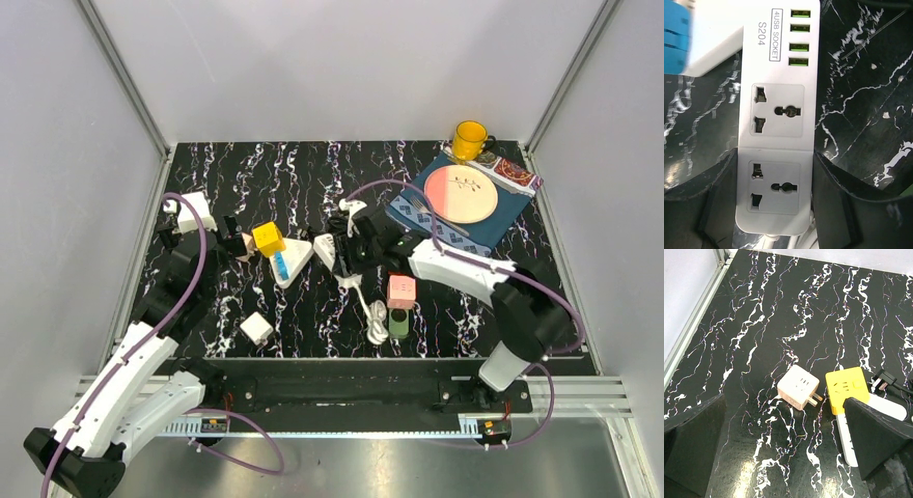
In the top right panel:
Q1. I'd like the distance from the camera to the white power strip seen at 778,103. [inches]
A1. About 5.1 inches from the camera.

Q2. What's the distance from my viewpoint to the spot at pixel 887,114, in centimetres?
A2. I'd say 20.2 centimetres.

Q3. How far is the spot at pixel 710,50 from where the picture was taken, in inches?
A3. Depth: 7.8 inches.

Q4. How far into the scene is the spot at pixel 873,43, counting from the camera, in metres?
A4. It's about 0.196 metres away.

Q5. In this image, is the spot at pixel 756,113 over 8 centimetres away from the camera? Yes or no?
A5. Yes

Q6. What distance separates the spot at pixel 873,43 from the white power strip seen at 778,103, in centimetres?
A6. Roughly 12.6 centimetres.

